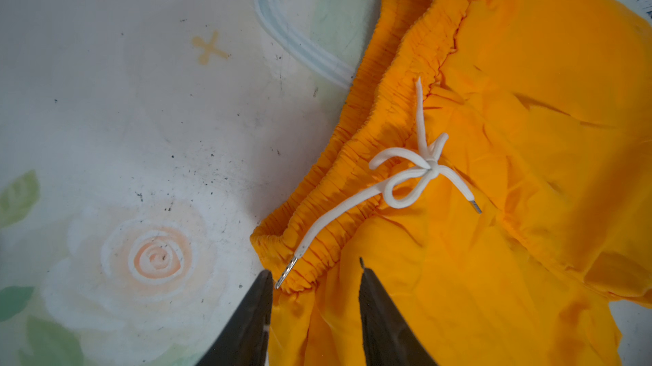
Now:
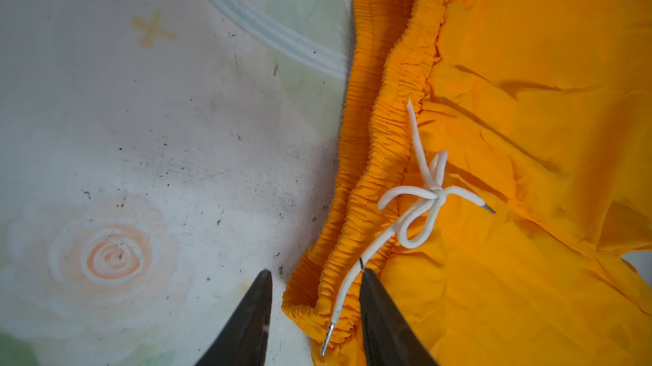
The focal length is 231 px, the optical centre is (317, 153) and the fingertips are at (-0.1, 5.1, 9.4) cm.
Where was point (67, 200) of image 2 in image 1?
[122, 201]
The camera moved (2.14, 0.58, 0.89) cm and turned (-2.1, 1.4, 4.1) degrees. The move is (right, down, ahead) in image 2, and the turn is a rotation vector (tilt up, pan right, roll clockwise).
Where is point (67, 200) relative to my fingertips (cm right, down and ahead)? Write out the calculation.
Match in image 1: (122, 201)
Lens distortion: small
Without the rotation = (122, 201) rotated by (2.1, -1.4, -4.1) degrees = (117, 207)
Shift in x = 117 - 67 = 50 px
Pixels from centre = 117 - 317 = -200 px
Depth = (focal length · move right - pixels from centre · move ahead) / shift = (231 · 2.14 - (-200) · 0.89) / 50 = (494.34 - (-178)) / 50 = 672.34 / 50 = 13.4 cm
Right of the camera = (x - centre x) · depth / focal length = (67 - 317) · 13.4 / 231 = -14.5 cm
Down from the camera = (y - centre y) · depth / focal length = (200 - 153) · 13.4 / 231 = 2.7 cm
Offset = (right, down, depth) - fingertips = (-14.5, 2.7, 13.4) - (-0.1, 5.1, 9.4) = (-14.4, -2.4, 4.0) cm
Between the fingers? no
